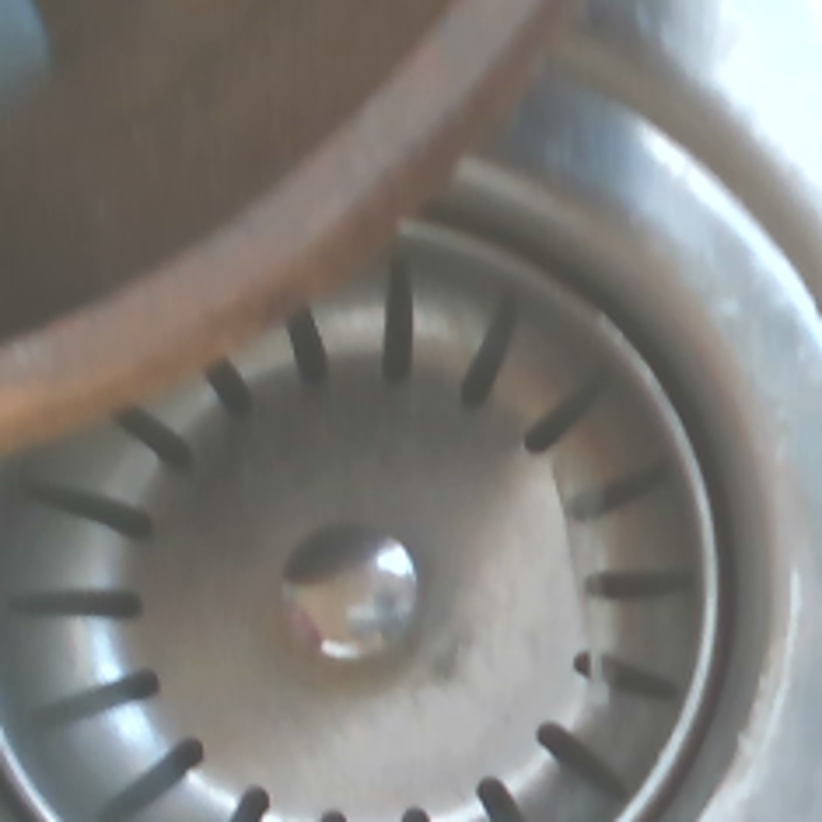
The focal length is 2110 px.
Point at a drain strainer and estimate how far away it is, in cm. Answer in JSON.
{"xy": [337, 641], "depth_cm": 22.6}
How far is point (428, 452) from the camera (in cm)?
22.4
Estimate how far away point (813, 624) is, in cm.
20.5
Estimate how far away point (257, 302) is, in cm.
15.1
